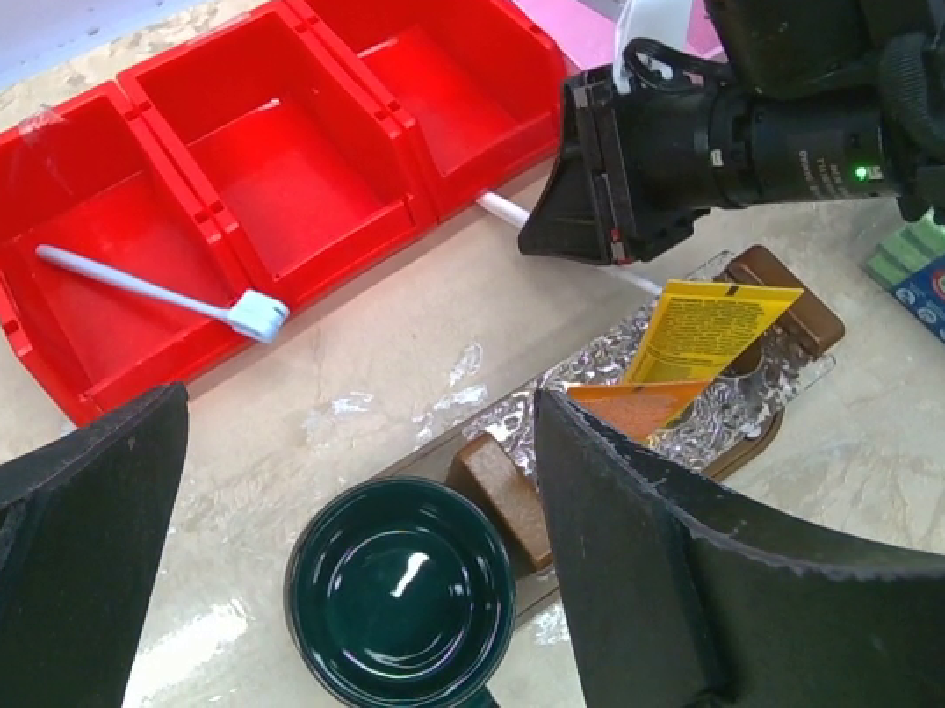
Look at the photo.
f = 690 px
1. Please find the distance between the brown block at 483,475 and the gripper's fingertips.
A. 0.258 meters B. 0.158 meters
B
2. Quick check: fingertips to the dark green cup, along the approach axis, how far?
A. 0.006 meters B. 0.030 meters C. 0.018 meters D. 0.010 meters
B
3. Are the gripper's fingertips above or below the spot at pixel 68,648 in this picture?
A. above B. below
A
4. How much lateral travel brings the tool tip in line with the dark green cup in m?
right 0.009 meters
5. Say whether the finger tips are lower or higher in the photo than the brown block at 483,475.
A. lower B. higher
B
